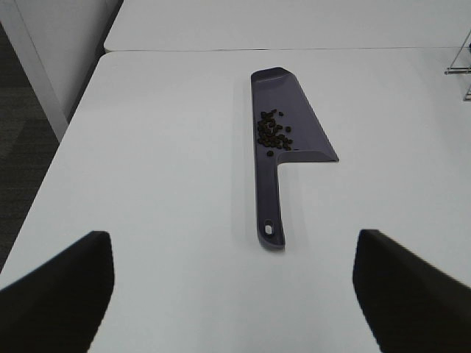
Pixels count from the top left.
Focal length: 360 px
Operator: how far is the coffee bean seen at (272,131) in front of gripper along the direction its pointing
Measure in inches. Tell me briefly.
Robot: I'd say 16.6 in.
Operator: Give me the side offset to the coffee bean seen at (272,131), measured from the fingertips. Measure in inches. Tell me briefly.
Robot: It's 2.5 in right.
